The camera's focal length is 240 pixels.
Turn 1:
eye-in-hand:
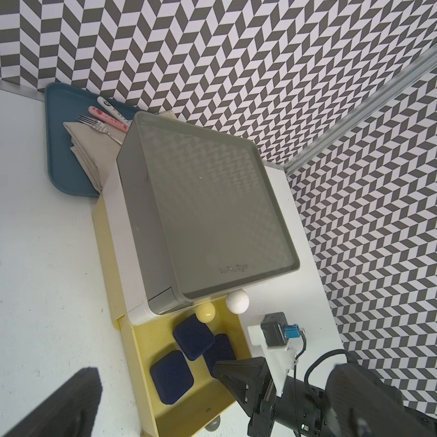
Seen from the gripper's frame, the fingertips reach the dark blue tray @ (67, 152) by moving 237 mm to the left, 16 mm up and 376 mm forward.
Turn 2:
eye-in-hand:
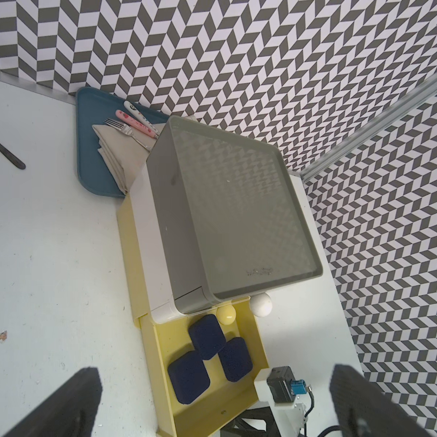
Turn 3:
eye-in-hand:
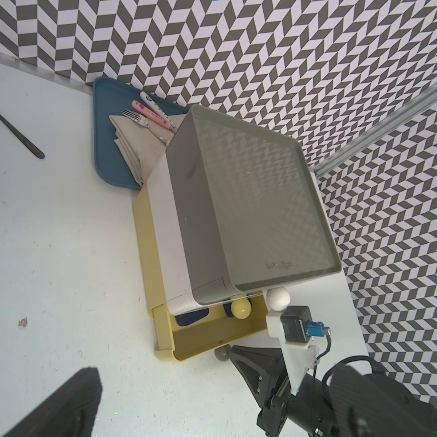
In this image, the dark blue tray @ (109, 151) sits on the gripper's left.
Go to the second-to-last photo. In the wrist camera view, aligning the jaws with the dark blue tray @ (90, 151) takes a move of 202 mm to the left and 14 mm up.
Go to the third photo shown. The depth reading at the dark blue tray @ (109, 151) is 433 mm.
